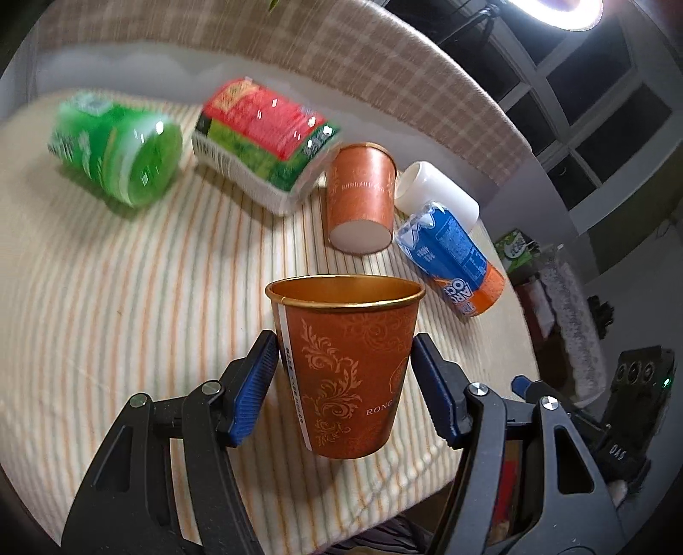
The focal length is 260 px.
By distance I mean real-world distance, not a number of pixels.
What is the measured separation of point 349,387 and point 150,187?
0.172m

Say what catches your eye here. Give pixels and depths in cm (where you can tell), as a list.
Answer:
- green jar [114,153]
- orange paper cup [346,367]: 9.0 cm

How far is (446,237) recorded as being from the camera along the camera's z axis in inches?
9.16

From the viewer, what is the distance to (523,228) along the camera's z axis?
27.75 inches

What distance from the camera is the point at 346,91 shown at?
0.293 meters

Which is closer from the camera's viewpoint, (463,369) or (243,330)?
(243,330)

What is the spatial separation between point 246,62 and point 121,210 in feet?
0.770

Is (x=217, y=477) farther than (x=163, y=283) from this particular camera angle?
No

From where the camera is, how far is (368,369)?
0.301ft

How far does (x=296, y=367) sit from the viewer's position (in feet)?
0.320

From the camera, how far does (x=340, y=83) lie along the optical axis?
0.281 m

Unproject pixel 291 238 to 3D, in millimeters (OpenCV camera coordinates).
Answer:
(-40, -25, 205)

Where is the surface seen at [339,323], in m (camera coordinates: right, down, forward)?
(-0.001, 0.018, 0.086)

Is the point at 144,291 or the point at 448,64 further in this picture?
the point at 448,64

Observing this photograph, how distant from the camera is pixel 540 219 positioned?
666 mm

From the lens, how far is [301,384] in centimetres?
9.9

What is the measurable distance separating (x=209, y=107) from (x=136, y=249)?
0.108 meters

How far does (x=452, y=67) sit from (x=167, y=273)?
1.344ft
